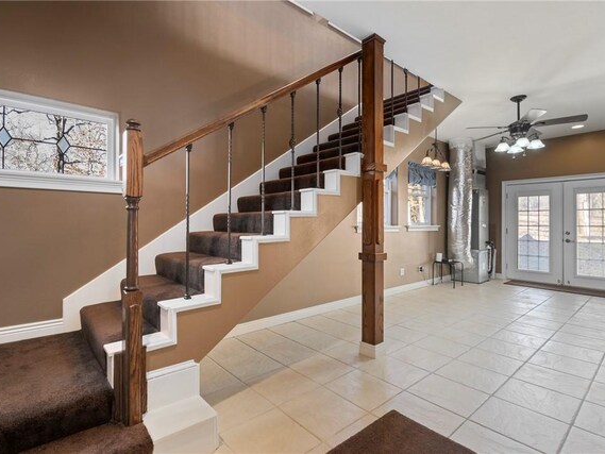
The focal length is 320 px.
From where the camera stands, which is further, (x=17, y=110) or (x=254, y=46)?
(x=254, y=46)

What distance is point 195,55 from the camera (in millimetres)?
3117

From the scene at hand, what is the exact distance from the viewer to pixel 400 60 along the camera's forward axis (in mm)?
3373

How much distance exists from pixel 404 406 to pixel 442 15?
120 inches

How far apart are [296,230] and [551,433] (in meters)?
2.00

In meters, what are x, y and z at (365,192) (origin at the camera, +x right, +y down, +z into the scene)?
(0.57, -0.31, 2.93)

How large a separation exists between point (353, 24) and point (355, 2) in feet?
0.76

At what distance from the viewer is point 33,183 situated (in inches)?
90.4

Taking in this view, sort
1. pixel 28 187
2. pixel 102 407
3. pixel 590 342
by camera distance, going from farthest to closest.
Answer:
pixel 590 342 → pixel 28 187 → pixel 102 407

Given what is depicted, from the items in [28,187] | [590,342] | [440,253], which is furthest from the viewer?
[440,253]

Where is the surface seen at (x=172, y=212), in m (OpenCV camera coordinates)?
(-1.24, -0.14, 2.99)

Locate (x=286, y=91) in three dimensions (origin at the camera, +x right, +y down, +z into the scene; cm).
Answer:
(-13, -105, 248)

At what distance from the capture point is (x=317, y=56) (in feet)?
14.3

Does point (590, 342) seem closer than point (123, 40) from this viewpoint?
No

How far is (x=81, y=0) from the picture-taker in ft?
8.02

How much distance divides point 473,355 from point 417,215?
364 cm

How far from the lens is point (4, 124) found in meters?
2.27

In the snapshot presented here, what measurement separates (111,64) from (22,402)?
8.20ft

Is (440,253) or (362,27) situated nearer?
(362,27)

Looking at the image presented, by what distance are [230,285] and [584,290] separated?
6877mm

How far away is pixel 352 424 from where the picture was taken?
198 centimetres

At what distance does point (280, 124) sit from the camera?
12.7 ft

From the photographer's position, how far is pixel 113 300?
8.66 ft
